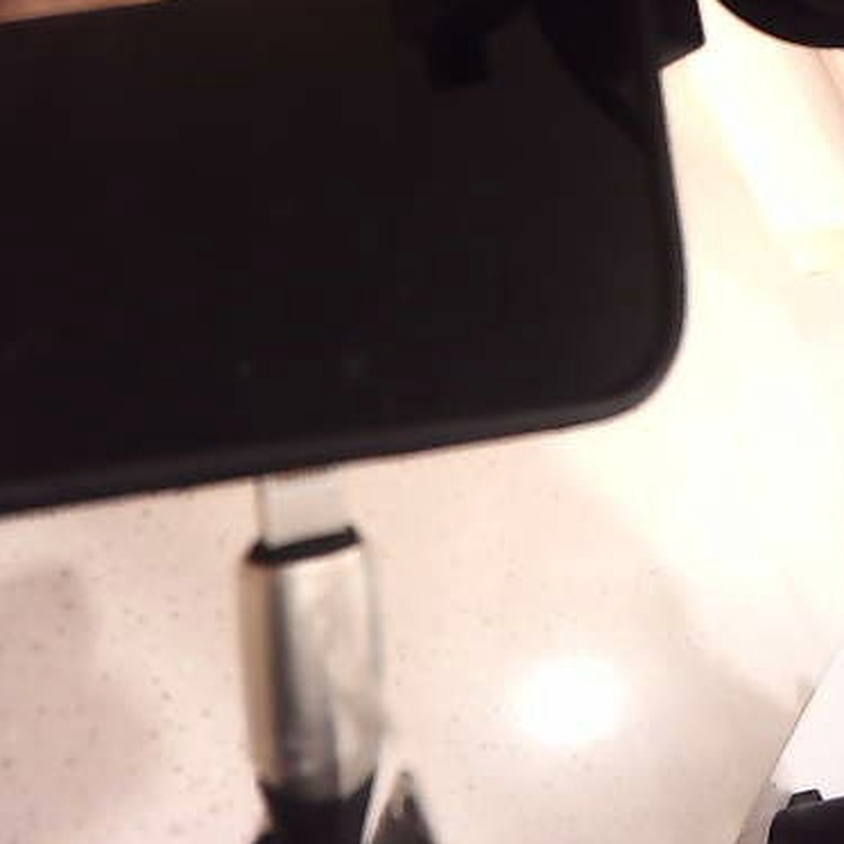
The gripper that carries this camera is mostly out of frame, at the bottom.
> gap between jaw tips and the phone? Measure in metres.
about 0.058 meters
